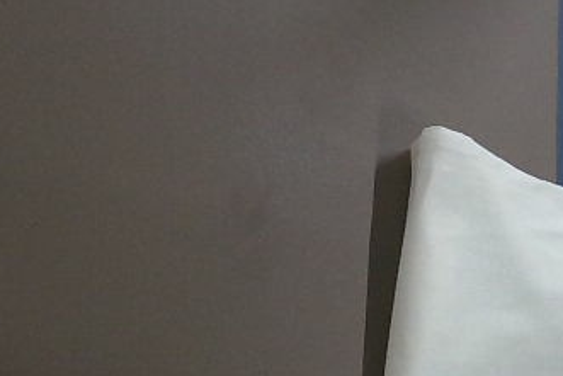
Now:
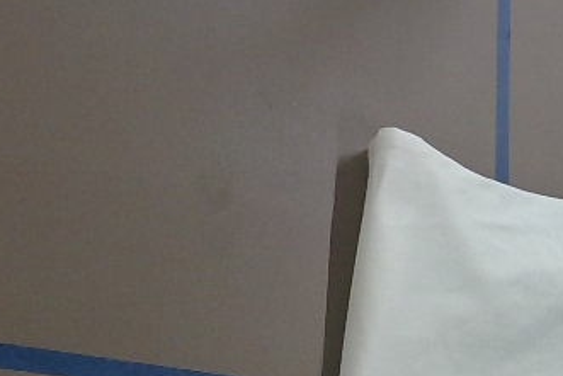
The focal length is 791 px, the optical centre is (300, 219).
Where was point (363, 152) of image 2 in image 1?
[405, 154]
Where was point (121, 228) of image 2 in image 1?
[145, 250]
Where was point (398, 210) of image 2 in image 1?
[446, 220]
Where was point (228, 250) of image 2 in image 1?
[262, 271]
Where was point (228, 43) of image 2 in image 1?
[260, 41]
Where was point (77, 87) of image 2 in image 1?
[96, 95]
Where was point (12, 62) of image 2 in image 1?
[25, 69]
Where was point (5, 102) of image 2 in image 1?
[18, 115]
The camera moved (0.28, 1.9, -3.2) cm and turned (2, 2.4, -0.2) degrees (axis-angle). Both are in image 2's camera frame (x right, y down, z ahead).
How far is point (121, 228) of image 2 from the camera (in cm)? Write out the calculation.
Match in image 1: (145, 250)
Lens distortion: small
With the camera's turn undone = (145, 250) rotated by (-2, -2.4, 0.2) degrees = (110, 278)
Shift in y = 278 - 228 = 50 px
Pixels from centre = 278 - 219 = 59 px
Depth = (focal length · move down - pixels from centre · move ahead) / shift = (791 · 1.9 - 59 · (-3.2)) / 50 = (1502.9 - (-188.8)) / 50 = 1691.7 / 50 = 33.8 cm
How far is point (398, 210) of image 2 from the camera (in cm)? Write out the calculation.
Match in image 1: (446, 220)
Lens distortion: small
With the camera's turn undone = (446, 220) rotated by (-2, -2.4, 0.2) degrees = (412, 248)
Shift in y = 248 - 210 = 38 px
Pixels from centre = 248 - 219 = 29 px
Depth = (focal length · move down - pixels from centre · move ahead) / shift = (791 · 1.9 - 29 · (-3.2)) / 38 = (1502.9 - (-92.8)) / 38 = 1595.7 / 38 = 42.0 cm
